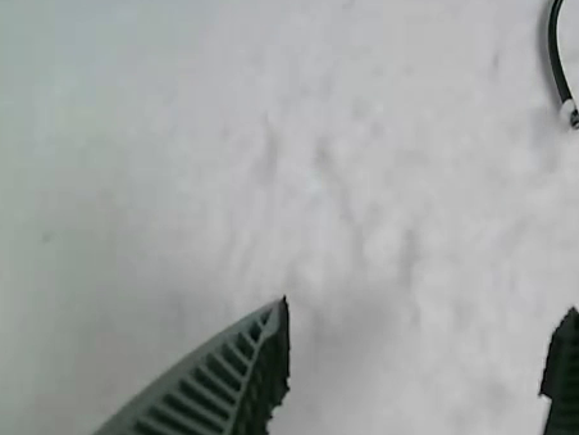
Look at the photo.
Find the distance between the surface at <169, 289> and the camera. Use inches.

7 in.

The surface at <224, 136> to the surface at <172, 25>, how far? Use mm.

55 mm.

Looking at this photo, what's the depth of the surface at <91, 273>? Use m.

0.19 m.

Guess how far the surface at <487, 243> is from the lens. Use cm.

17 cm.

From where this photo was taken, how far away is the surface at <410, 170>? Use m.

0.19 m.

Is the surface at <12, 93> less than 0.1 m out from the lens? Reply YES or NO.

NO.

